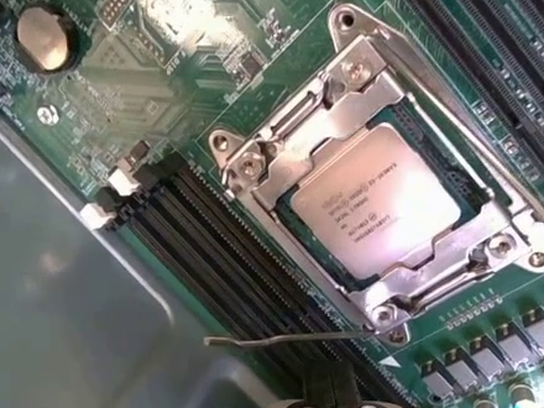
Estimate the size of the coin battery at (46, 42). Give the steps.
Actual size ~ 2.2 cm
Endpoints: (46, 4), (46, 72)
Size in pixels = 72 - 4 = 68 px
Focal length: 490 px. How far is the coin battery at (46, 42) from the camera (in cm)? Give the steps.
Depth = focal length * actual size / size in pixels = 490 * 2.2 / 68 = 15.9 cm
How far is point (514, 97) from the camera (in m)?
0.13
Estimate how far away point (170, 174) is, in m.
0.16
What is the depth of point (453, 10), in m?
0.13
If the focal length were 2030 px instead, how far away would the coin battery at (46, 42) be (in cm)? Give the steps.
Depth = focal length * actual size / size in pixels = 2030 * 2.2 / 68 = 65.7 cm
